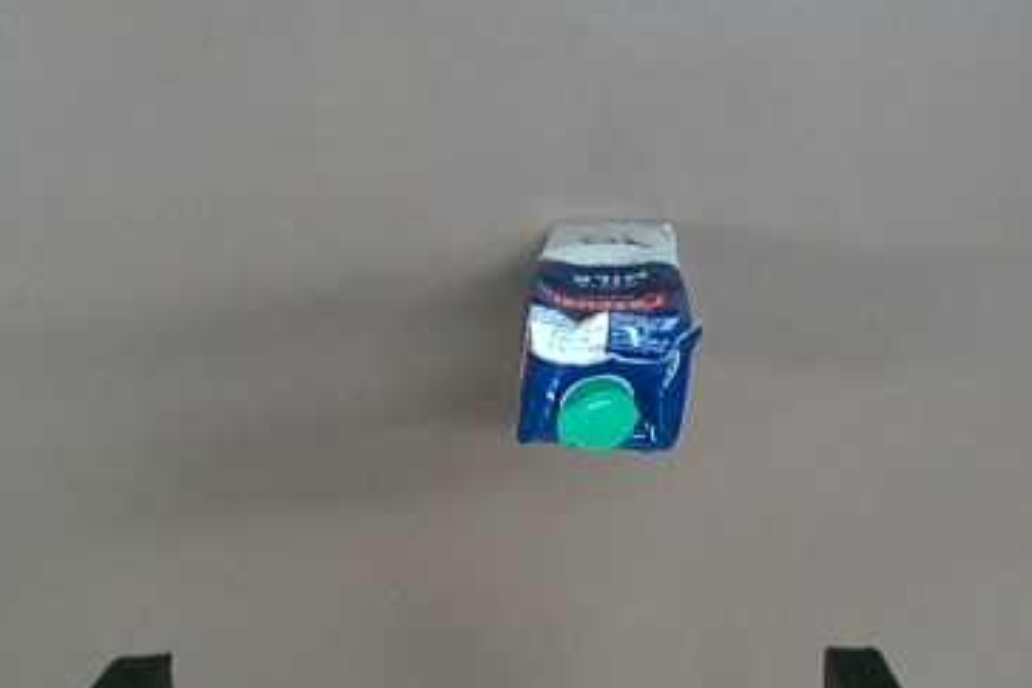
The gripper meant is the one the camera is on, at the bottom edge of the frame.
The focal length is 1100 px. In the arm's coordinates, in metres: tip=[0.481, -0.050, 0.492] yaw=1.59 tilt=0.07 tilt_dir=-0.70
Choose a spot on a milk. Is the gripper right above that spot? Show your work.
Milk: at (609, 351)
Going straight down, the gripper lands at: (581, 251)
Gap right in the image ~ 0.015 m
Gap up in the image ~ -0.025 m
Image right, in the arm's axes = (cos(yaw), sin(yaw)) = (cos(1.59), sin(1.59)) = (-0.019, 1.000)
Image up, in the arm's axes = (-sin(yaw), cos(yaw)) = (-1.000, -0.019)
Move = gap right * image right + gap up * image up = 0.015 * (-0.019, 1.000) + (-0.025) * (-1.000, -0.019) = (0.025, 0.015) m
New position = tip + move = (0.481, -0.050) + (0.025, 0.015) = (0.506, -0.035) m
Distance to move = sqrt(0.025**2 + 0.015**2) = 0.029 m
Lined up (within 0.02 m)? 0.029 >= 0.02, so no
